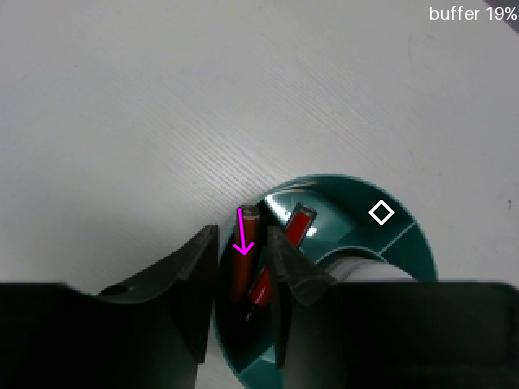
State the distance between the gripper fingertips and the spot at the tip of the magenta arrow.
about 37 millimeters

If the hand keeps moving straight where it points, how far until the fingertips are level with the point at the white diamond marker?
about 54 millimeters

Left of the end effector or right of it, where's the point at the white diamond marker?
right

